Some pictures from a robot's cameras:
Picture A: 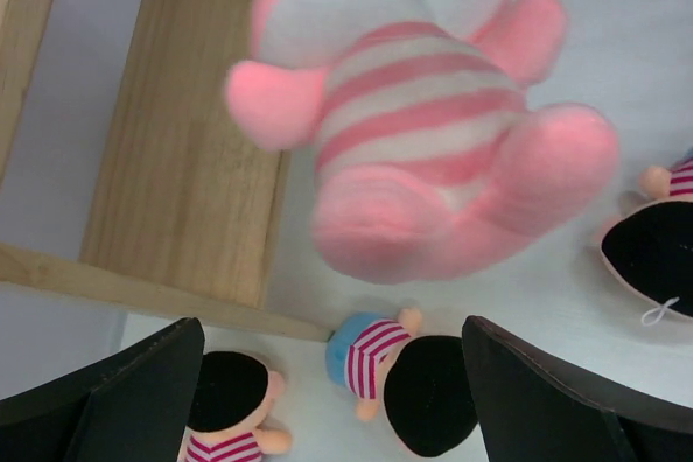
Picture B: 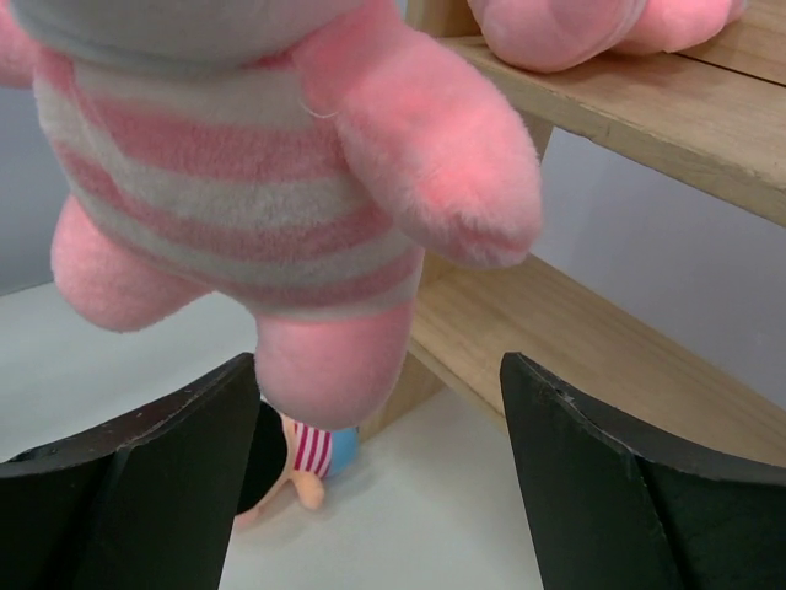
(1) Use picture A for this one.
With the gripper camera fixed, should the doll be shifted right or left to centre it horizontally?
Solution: right
